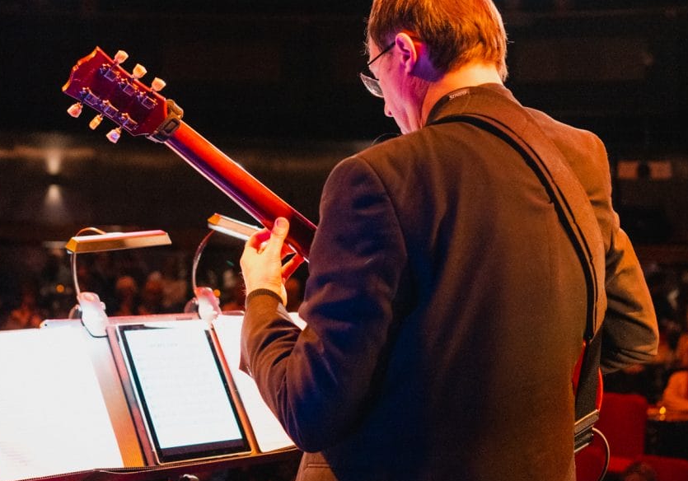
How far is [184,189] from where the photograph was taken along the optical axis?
9.75 meters

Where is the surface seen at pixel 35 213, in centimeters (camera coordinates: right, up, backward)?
(-332, 29, -955)

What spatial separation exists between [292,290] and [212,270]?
6.99 ft

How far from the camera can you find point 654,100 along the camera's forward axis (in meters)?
8.78

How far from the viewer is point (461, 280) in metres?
1.17

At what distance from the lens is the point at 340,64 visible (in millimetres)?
9090

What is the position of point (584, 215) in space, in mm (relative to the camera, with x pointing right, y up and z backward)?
(347, 36, -1286)

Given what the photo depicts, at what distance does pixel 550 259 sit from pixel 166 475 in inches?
38.5

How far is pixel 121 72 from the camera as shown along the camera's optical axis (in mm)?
1672

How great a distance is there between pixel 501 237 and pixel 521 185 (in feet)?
0.29

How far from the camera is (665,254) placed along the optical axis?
8333 mm

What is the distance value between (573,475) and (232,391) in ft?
2.97

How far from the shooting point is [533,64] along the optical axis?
8.88m

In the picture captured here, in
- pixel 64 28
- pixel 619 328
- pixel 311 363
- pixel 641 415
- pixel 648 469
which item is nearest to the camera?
pixel 311 363

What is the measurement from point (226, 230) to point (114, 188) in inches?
326

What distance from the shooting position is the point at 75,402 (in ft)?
5.85

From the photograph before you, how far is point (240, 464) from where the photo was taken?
1.92 metres

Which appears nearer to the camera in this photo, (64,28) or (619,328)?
(619,328)

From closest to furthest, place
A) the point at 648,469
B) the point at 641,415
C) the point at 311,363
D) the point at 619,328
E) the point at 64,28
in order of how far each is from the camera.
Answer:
the point at 311,363 → the point at 619,328 → the point at 648,469 → the point at 641,415 → the point at 64,28

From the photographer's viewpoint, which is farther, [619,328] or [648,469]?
[648,469]

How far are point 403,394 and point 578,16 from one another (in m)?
8.31

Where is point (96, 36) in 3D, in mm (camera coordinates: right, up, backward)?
(-2468, 2036, -8842)
